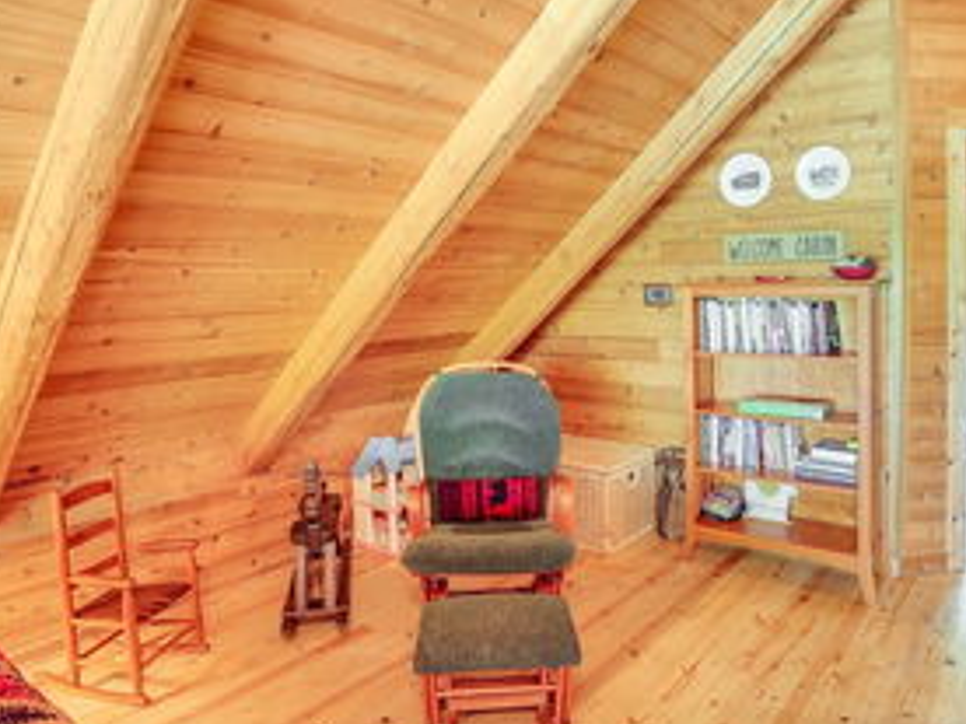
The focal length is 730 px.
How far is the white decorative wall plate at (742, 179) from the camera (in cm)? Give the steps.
Edges: (745, 152), (745, 208)
Physical span ≈ 29.1 cm
Span in the image = 208 − 152 = 56 px
Depth = focal length × physical span ÷ span in the image = 730 × 29.1 ÷ 56 = 379.3 cm
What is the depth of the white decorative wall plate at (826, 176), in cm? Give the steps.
Edges: (794, 173), (851, 173)
Physical span ≈ 27.8 cm
Span in the image = 851 − 794 = 57 px
Depth = focal length × physical span ÷ span in the image = 730 × 27.8 ÷ 57 = 356.0 cm
